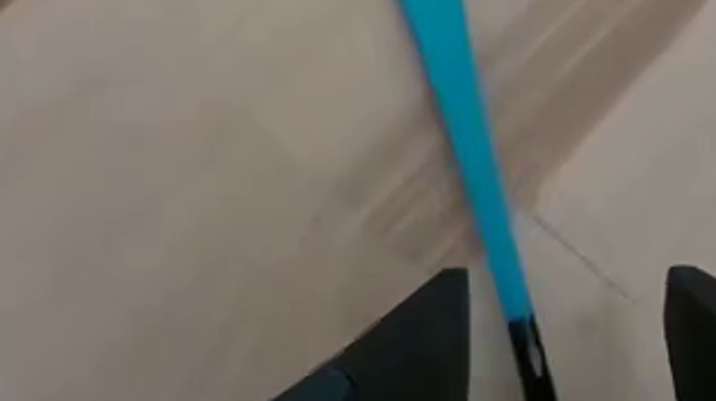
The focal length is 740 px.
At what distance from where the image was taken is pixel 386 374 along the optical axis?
72 mm

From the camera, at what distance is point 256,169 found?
0.136m

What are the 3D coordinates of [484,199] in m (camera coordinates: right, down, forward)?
(0.023, 0.000, 0.129)

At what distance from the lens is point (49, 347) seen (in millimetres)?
132

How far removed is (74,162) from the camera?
139mm

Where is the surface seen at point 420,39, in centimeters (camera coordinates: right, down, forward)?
(1.2, -3.0, 13.8)

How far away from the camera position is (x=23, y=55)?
14.6 centimetres

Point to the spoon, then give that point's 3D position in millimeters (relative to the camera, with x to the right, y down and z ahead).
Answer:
(443, 28), at (16, -33, 138)

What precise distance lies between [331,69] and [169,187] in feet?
0.116

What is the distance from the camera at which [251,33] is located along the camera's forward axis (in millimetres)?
143

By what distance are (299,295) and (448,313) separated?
4.6 cm

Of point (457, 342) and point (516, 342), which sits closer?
point (457, 342)

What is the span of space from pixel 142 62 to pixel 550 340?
3.51 inches

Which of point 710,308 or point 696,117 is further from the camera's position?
point 696,117

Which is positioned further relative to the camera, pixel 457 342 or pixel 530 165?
pixel 530 165

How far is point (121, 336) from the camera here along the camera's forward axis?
5.15 inches

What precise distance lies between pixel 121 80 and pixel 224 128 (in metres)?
0.021

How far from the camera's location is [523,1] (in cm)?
13.9
